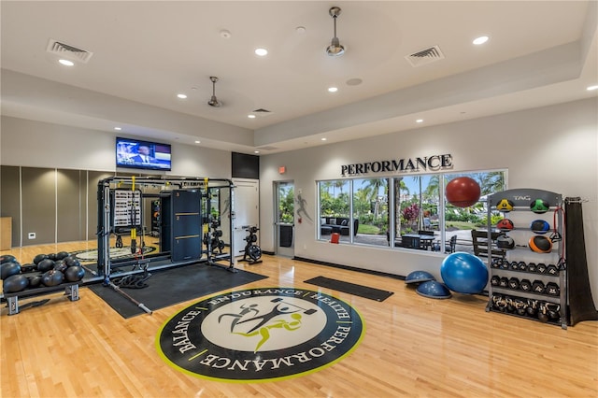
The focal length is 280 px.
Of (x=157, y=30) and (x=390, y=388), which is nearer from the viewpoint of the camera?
(x=390, y=388)

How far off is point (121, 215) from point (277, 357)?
4.93 m

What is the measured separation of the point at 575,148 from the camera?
14.0 ft

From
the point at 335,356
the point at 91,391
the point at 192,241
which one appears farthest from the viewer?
the point at 192,241

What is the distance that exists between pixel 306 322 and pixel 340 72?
3.58m

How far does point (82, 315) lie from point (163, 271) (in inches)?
94.4

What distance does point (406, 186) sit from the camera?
20.3 ft

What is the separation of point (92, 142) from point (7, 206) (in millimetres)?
1857

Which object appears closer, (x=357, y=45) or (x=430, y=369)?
(x=430, y=369)

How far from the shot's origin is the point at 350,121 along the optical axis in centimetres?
570

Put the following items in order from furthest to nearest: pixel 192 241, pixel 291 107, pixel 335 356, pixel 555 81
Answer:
pixel 192 241, pixel 291 107, pixel 555 81, pixel 335 356

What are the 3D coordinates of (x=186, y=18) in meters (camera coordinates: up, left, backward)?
(1.92, 1.20, -3.01)

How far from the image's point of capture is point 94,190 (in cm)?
613

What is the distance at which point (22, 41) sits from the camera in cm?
344

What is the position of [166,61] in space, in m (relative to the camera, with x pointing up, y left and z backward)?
(1.92, 1.84, -3.95)

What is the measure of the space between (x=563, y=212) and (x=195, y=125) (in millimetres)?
6800

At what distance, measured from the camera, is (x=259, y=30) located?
323cm

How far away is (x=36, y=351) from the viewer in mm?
3160

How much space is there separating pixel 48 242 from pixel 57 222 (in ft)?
1.40

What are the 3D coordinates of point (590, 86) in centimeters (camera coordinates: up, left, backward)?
(149, -387, -375)

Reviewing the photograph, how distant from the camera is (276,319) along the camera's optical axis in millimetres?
3959

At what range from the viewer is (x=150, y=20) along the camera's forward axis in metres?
3.04

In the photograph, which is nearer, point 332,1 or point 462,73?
point 332,1
